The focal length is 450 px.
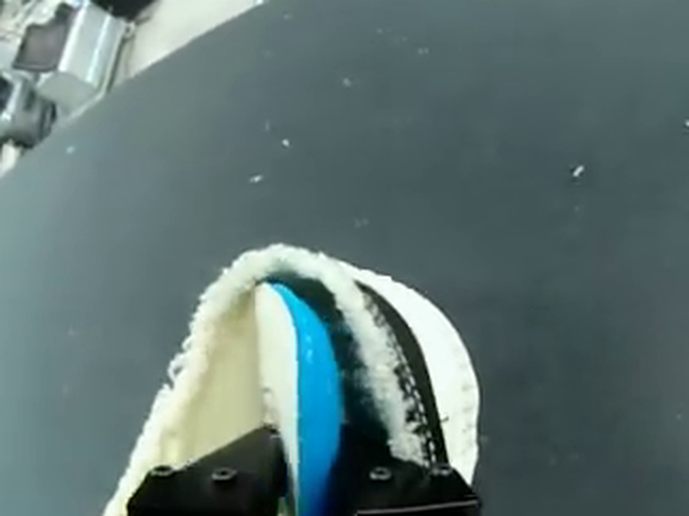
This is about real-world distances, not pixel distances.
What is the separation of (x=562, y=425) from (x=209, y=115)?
0.18 meters

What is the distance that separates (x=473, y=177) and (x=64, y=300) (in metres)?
0.21

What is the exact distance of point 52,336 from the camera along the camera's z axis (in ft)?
0.70

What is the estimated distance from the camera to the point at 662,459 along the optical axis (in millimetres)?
93

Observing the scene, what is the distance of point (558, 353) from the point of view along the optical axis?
113 mm

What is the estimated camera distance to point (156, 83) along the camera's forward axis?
216mm

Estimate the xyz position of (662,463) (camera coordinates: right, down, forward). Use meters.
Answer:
(0.091, 0.056, 0.093)

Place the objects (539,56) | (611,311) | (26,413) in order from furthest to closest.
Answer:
(26,413) > (539,56) > (611,311)

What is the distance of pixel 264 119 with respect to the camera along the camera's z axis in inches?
6.88

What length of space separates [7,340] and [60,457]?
10.4 centimetres

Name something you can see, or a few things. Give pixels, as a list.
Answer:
- insole [309, 389]
- cream shoe [228, 334]

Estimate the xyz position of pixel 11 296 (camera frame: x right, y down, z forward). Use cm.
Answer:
(-22.6, 2.5, 24.6)

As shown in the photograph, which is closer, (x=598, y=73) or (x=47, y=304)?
(x=598, y=73)

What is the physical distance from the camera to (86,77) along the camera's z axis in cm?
152.3

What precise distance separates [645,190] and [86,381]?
0.805ft

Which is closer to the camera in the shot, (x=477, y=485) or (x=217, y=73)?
(x=477, y=485)

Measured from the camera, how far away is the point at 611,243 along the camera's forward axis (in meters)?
0.11

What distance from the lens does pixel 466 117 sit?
0.456 ft
